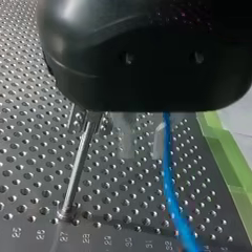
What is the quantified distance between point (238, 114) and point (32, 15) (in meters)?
0.434

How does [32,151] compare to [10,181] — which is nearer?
[10,181]

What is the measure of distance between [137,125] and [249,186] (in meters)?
0.163

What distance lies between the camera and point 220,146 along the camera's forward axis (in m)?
0.457

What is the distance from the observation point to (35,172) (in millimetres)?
324

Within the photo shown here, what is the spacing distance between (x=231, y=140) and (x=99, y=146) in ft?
0.696

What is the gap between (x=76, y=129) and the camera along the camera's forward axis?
375mm

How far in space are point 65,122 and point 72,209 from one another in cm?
13.7

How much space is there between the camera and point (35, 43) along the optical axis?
543 millimetres

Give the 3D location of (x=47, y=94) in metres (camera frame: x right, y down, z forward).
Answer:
(-0.107, -0.042, 0.436)

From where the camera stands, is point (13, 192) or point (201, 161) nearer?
point (13, 192)

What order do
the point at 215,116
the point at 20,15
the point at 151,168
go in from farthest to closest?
the point at 20,15
the point at 215,116
the point at 151,168

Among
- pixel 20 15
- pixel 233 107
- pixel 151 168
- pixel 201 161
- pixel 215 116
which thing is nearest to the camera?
pixel 151 168

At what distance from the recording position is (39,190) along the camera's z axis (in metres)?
0.308

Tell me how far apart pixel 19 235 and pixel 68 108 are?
7.76 inches

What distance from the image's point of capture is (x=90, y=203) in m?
0.313

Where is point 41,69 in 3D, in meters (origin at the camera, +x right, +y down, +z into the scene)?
(-0.128, -0.085, 0.483)

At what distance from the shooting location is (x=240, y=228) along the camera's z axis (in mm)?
345

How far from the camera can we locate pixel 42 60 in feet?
1.656

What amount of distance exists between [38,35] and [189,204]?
0.400m

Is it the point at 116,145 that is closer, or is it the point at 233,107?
the point at 116,145

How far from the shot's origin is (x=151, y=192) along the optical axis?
0.348 meters

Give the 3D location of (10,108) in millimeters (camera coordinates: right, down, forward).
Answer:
(-142, -21, 391)
